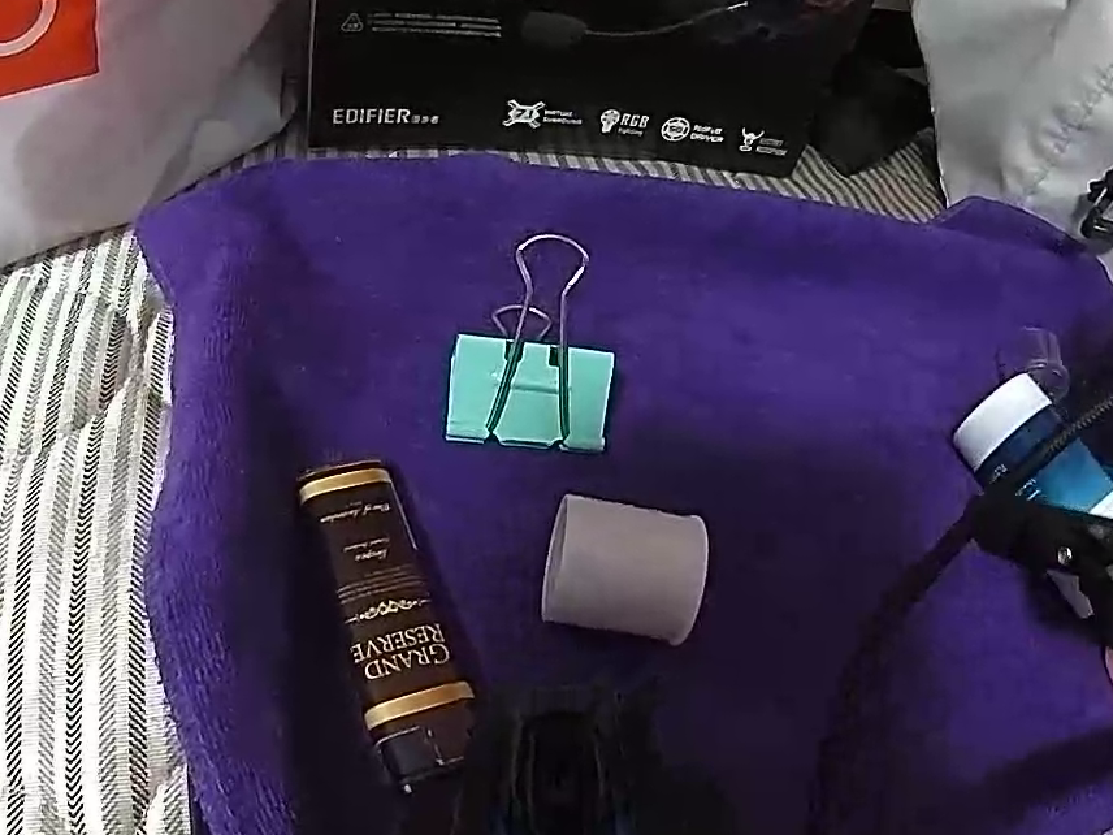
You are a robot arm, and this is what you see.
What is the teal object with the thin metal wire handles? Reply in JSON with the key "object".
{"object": "binder clip"}
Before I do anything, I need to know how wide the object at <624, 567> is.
3.4 cm.
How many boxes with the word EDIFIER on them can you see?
I can see one box with the word EDIFIER on it.
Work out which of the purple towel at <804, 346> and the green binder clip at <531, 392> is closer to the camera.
The green binder clip.
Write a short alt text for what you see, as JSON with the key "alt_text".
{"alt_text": "Several small items lying on a purple cloth over striped fabric, with a black box behind them"}
